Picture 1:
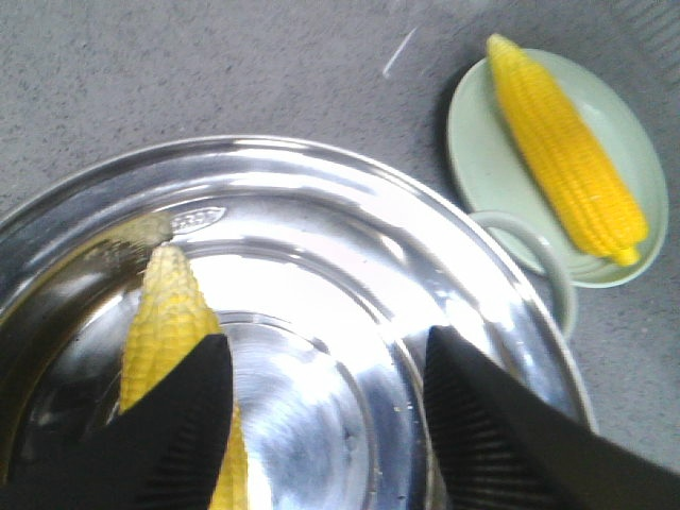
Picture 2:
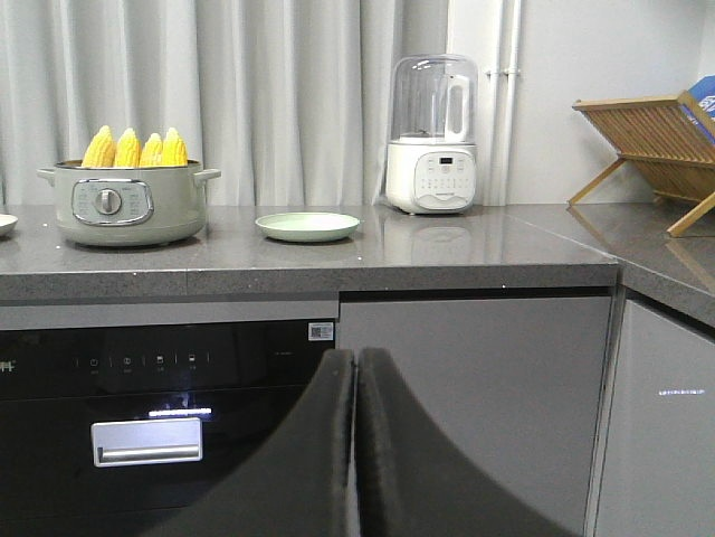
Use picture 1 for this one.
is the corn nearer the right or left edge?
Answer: Right.
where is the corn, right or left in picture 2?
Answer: Left.
